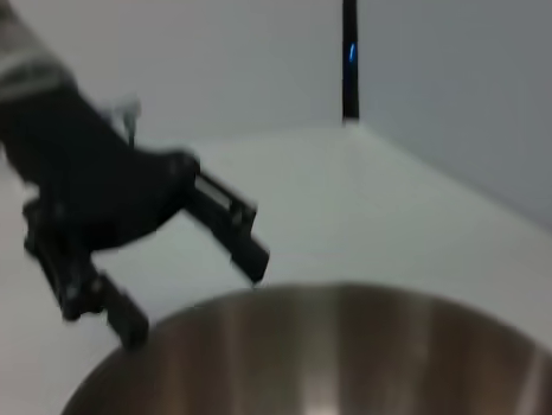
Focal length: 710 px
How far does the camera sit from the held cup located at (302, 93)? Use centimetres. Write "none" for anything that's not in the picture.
none
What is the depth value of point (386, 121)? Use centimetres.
84.0 centimetres
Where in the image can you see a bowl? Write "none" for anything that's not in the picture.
(424, 368)
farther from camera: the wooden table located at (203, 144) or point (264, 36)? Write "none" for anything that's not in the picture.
none
